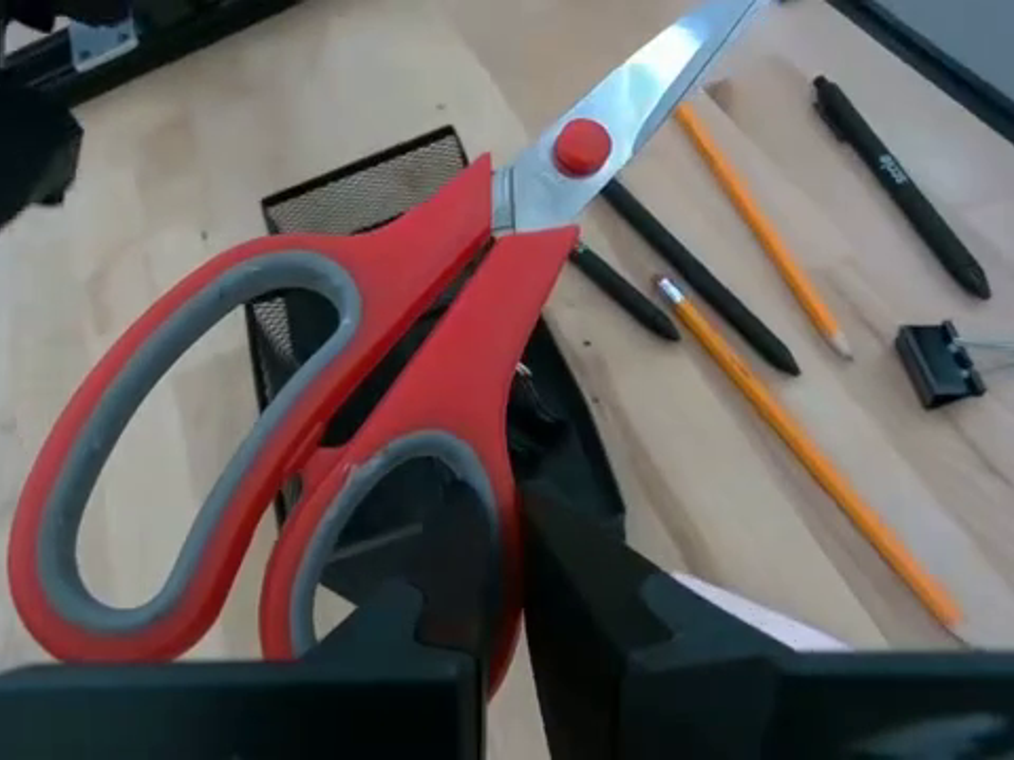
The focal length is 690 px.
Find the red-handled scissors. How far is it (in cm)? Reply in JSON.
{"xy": [510, 207], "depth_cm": 10.3}
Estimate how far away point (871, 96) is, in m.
0.346
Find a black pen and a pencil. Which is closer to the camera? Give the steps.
Black pen: pixel (852, 129), depth ≈ 33.0 cm
Pencil: pixel (936, 600), depth ≈ 23.4 cm
Compare the depths: 23.4 < 33.0
Answer: pencil
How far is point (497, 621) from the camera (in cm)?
8.6
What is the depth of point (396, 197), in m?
0.341
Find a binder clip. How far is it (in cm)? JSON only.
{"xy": [945, 372], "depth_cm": 26.1}
